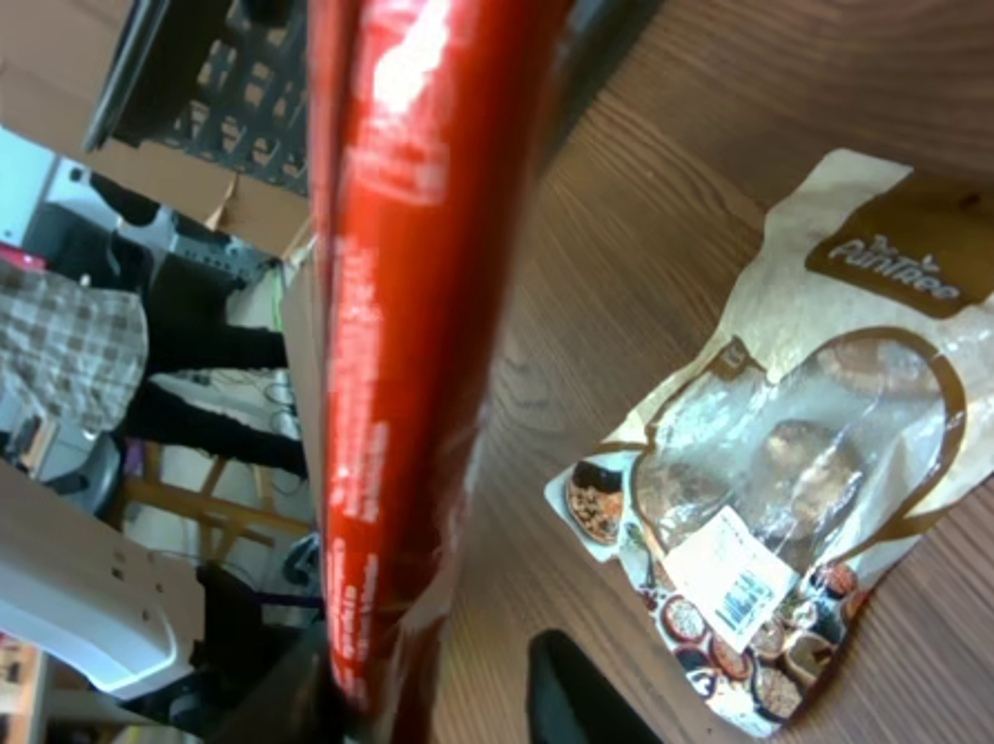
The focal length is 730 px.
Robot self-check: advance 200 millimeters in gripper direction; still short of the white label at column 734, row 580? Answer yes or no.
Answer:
No
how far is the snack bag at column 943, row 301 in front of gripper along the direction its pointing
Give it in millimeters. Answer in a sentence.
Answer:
I'd say 179 millimeters.
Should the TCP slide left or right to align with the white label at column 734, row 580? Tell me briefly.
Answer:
Right for the white label at column 734, row 580.
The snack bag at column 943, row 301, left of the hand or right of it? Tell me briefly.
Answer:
Right!
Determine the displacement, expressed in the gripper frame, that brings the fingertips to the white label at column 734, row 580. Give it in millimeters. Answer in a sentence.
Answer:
The gripper should go 113 millimeters right, 112 millimeters down and 157 millimeters forward.
